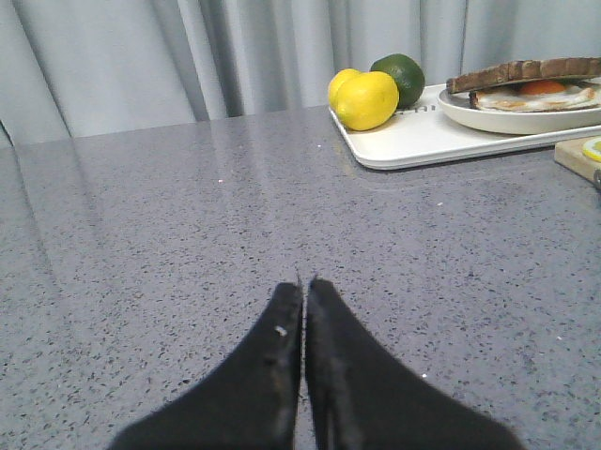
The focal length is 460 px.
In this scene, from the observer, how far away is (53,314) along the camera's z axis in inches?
11.06

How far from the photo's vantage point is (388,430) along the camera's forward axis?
0.06 meters

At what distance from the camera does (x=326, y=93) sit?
0.70m

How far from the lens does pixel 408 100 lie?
57.8cm

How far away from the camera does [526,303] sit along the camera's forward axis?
0.23 m

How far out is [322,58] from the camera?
0.68 meters

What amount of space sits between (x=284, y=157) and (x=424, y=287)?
0.882 feet

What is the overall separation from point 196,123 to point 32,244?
35.0 cm

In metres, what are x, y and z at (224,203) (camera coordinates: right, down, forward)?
(-0.066, 0.000, 0.399)

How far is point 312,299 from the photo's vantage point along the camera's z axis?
4.18 inches

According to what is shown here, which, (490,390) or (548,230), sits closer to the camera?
(490,390)

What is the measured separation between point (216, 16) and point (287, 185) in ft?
1.23

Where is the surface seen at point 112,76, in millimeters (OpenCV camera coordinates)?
(-267, -181, 655)

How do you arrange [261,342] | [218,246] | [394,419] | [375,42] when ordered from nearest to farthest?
[394,419]
[261,342]
[218,246]
[375,42]

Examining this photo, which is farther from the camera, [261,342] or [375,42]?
[375,42]

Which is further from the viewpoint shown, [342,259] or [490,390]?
[342,259]

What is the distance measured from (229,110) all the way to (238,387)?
68.4 cm

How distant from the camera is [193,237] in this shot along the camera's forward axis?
34.8 centimetres

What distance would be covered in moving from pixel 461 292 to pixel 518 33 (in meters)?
0.64

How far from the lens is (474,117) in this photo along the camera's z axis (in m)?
0.45

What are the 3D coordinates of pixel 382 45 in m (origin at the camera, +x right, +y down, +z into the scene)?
(0.118, -0.231, 0.672)

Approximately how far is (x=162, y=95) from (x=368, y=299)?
52.9 cm

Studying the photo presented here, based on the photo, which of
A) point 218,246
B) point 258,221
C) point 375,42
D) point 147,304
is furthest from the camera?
point 375,42
